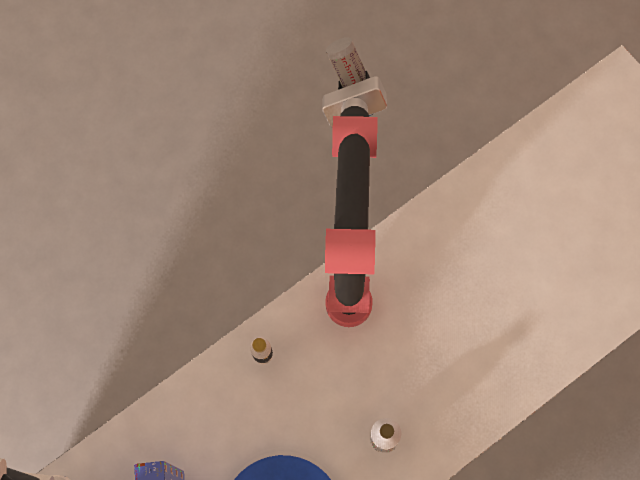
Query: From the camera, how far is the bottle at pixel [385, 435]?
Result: about 2.27 m
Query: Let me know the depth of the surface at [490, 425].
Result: about 2.42 m
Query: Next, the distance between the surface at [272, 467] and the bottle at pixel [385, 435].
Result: about 0.28 m
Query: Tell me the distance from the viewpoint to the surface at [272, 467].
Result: about 2.39 m
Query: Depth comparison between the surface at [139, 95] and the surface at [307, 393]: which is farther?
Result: the surface at [139, 95]
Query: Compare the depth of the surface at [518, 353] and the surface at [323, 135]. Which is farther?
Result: the surface at [323, 135]
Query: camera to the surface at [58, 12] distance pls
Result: about 3.48 m
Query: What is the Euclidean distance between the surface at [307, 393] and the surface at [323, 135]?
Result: about 1.12 m
